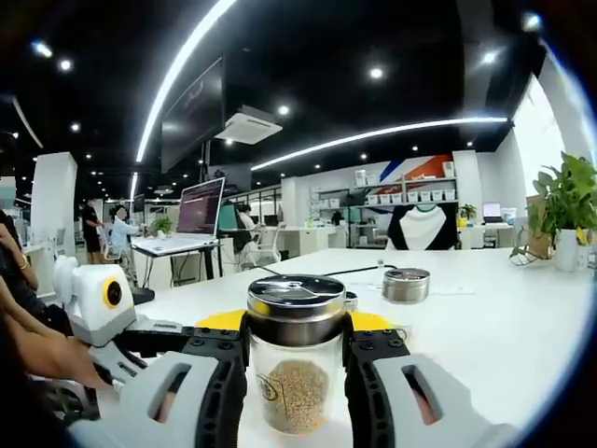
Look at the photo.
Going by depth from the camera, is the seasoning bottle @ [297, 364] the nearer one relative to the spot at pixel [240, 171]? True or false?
true
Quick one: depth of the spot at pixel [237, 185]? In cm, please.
roughly 196.8 centimetres
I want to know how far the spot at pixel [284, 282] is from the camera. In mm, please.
roughly 111 millimetres
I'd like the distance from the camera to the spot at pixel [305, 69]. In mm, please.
roughly 2003 millimetres
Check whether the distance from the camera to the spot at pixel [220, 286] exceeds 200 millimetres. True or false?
true
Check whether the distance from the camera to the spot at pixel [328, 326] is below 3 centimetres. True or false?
false
